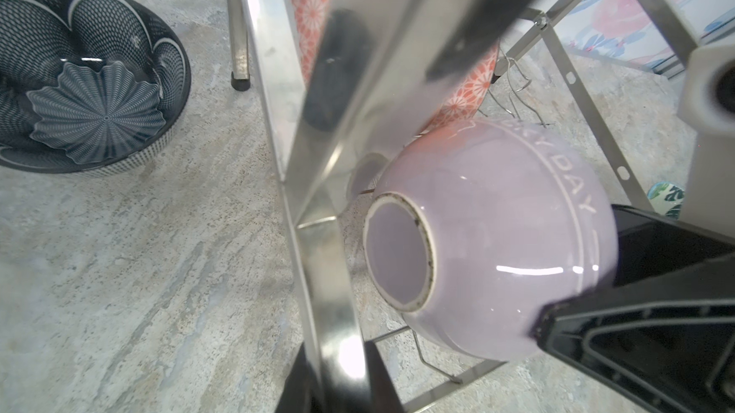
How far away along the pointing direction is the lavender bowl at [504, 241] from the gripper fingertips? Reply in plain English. 0.02 m or so.
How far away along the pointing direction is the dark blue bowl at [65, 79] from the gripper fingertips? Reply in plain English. 0.14 m or so.
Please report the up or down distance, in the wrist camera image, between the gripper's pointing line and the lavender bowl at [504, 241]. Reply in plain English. Looks like 0.03 m up.
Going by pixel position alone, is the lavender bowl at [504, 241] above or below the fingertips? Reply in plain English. The lavender bowl at [504, 241] appears above the fingertips in the picture.
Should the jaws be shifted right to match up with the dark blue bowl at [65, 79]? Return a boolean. False
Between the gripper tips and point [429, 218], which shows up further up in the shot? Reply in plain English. In the shot, point [429, 218] appears further up.
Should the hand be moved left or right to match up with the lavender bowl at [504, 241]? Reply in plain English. right
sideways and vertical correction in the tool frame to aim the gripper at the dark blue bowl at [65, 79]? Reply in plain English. Move 0.18 m left and 0.07 m up.
